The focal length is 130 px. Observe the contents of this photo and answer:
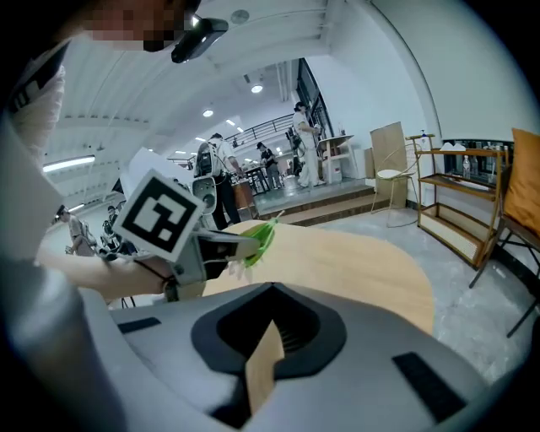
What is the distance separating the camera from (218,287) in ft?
1.135

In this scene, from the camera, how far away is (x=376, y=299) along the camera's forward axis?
17.4 cm

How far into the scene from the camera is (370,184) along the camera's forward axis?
1.707 metres

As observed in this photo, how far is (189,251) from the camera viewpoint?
4.80 inches

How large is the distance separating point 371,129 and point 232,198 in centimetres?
227.6

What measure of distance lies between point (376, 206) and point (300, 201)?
3.529 feet

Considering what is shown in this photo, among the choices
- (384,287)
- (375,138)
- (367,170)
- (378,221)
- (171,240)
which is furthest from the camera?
(367,170)

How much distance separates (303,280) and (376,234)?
3.576 ft

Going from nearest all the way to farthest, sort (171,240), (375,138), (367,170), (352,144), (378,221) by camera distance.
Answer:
1. (171,240)
2. (378,221)
3. (375,138)
4. (367,170)
5. (352,144)

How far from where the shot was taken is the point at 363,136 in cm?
160.0

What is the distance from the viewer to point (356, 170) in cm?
188.4

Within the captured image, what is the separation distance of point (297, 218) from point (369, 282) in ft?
4.638

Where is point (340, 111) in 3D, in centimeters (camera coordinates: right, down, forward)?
(136.5, -215.5, 192.7)

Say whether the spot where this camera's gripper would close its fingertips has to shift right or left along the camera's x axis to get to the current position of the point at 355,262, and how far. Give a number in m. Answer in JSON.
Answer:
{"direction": "right", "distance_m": 0.213}

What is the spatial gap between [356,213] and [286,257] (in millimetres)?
1442

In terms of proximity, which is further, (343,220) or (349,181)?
(349,181)

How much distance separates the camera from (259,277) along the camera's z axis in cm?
34.3

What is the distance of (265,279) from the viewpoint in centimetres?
32.8

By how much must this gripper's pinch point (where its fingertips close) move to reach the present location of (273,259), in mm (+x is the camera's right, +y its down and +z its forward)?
(12, 75, 292)

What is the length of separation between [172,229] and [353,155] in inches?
97.44

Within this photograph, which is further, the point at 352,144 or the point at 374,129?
the point at 352,144

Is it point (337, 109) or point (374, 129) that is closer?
point (374, 129)

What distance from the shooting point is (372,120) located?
4.040ft

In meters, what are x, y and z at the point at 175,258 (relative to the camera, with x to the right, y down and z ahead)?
(-0.087, 0.035, 0.097)

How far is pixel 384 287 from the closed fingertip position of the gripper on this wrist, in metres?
0.254

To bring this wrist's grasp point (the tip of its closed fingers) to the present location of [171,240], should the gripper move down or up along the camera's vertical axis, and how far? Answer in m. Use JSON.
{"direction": "up", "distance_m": 0.034}

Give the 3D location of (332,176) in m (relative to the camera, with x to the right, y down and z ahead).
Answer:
(1.064, -0.760, 2.092)
